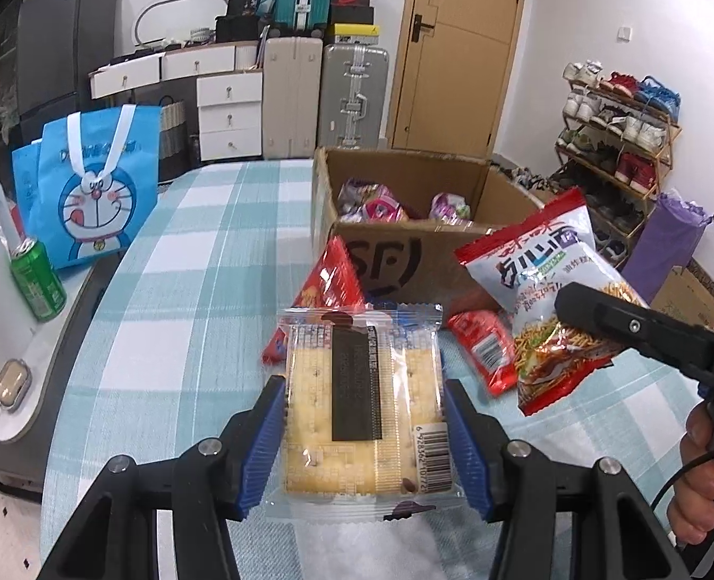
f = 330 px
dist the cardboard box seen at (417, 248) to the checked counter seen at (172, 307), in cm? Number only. 22.0
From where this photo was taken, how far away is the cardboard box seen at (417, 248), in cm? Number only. 21.3
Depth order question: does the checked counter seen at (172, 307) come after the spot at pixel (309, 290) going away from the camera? Yes
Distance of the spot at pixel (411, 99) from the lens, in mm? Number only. 2053
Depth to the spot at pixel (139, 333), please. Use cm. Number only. 23.7
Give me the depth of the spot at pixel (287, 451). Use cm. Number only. 9.8
